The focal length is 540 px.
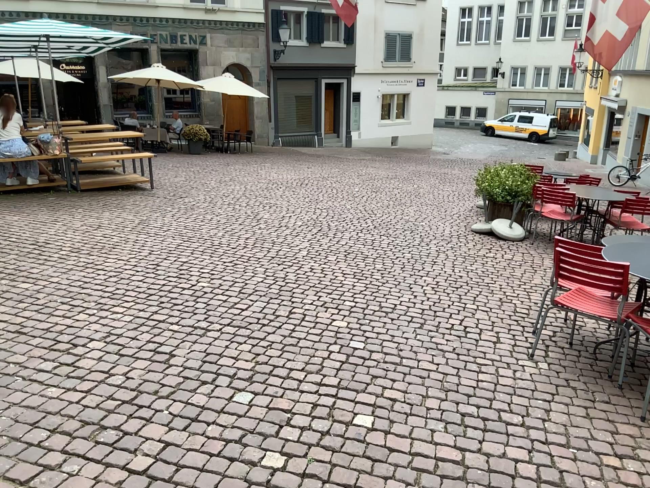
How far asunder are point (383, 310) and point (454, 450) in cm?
165

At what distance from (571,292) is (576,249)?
0.27 m

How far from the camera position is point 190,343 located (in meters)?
3.26

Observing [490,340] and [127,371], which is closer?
[127,371]

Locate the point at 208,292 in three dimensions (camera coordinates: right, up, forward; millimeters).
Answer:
(-849, -366, 4113)

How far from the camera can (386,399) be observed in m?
2.78

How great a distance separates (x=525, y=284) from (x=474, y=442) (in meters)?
2.68

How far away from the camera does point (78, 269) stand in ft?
14.5

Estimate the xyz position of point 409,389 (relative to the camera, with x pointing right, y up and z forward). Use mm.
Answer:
(479, -775, 2896)

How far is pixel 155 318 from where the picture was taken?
11.7ft

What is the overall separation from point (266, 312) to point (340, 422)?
4.56 ft

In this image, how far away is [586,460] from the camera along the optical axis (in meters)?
2.38

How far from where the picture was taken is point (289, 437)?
2.41 meters

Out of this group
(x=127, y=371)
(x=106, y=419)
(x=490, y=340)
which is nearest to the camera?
(x=106, y=419)

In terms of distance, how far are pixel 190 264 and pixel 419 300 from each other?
1999 mm

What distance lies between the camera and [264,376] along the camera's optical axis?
9.62 feet

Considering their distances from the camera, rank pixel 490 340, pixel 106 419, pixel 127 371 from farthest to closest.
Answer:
pixel 490 340 → pixel 127 371 → pixel 106 419

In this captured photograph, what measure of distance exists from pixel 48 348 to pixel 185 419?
111 centimetres

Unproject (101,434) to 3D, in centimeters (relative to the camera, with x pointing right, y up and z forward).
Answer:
(-95, -83, 234)

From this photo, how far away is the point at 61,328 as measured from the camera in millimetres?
3336

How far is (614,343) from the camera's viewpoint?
12.0ft
